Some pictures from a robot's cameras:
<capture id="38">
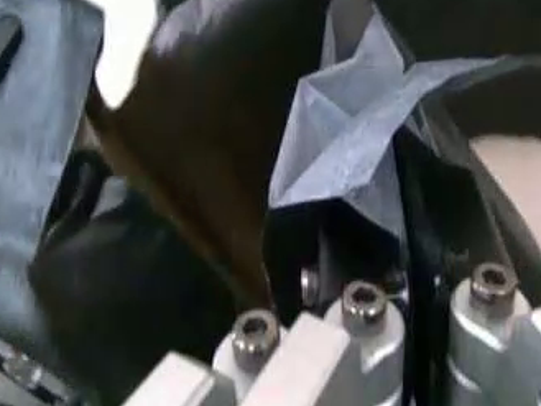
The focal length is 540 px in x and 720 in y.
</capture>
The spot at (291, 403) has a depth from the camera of 7.0 centimeters.
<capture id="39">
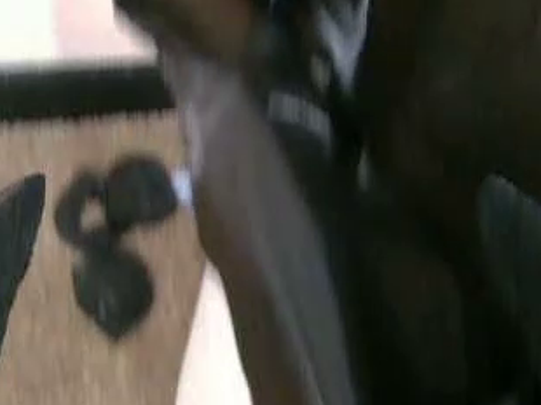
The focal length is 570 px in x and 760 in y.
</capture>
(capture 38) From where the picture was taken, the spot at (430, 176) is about 11.3 centimeters away.
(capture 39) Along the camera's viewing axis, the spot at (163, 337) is 47.6 centimeters out.
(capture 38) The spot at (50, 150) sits 21.0 centimeters from the camera.
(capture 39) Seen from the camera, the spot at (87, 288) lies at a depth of 47.3 centimeters.
